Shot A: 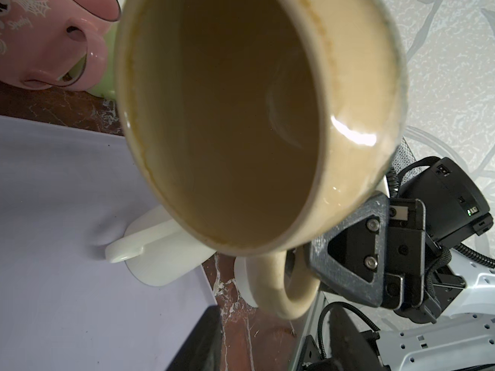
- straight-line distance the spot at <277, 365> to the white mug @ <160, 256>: 28.9 centimeters
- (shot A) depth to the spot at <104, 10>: 27.1 centimeters
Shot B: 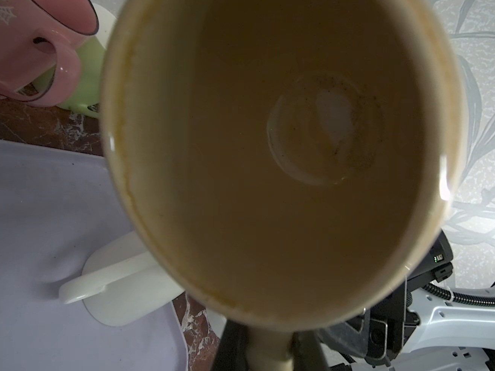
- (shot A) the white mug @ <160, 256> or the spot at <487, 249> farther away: the spot at <487, 249>
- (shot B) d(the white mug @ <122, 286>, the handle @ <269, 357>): 22.2 centimeters
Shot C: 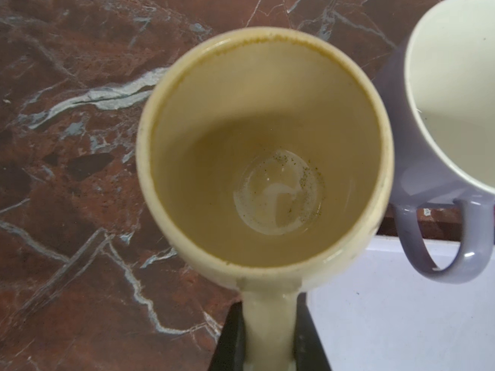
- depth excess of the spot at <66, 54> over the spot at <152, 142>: 11.0 centimeters
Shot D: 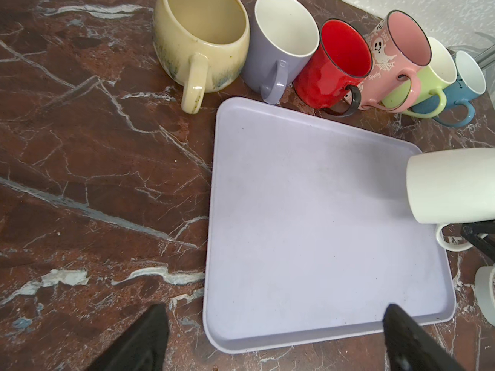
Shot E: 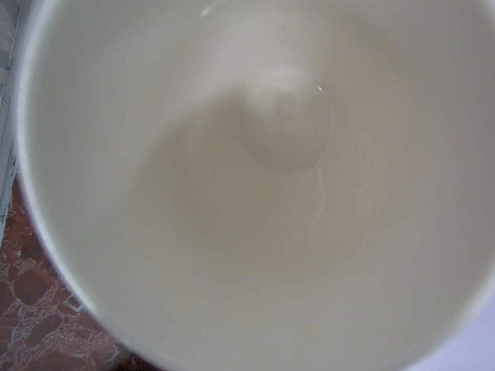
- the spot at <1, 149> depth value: 32.4 centimeters
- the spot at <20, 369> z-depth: 29.5 centimeters
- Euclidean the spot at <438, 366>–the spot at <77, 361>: 38.0 centimeters
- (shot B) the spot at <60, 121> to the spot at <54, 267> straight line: 16.6 centimeters
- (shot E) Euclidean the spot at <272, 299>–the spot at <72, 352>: 30.9 centimeters
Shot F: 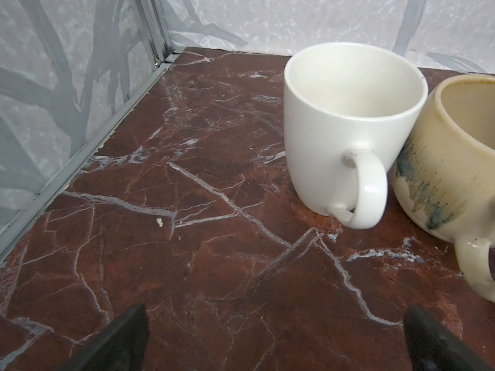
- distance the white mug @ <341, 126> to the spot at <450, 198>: 8.0 centimeters
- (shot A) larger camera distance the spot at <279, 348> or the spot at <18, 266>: the spot at <279, 348>
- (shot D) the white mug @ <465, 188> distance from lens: 24.9 centimeters
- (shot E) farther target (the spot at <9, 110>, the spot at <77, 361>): the spot at <9, 110>
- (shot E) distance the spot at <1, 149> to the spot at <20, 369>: 22.0 centimeters
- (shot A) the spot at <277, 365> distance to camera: 42.3 centimeters
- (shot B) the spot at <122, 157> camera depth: 6.7 centimeters
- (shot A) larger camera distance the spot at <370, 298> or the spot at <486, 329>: the spot at <486, 329>
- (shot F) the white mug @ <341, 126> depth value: 12.3 centimeters
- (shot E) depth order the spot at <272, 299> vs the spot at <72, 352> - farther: the spot at <72, 352>
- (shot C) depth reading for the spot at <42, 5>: 19.8 centimeters
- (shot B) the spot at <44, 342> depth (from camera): 22.5 centimeters
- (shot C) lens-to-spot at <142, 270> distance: 16.8 centimeters
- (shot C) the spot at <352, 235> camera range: 7.4 centimeters
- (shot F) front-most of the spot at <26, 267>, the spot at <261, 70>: the spot at <26, 267>
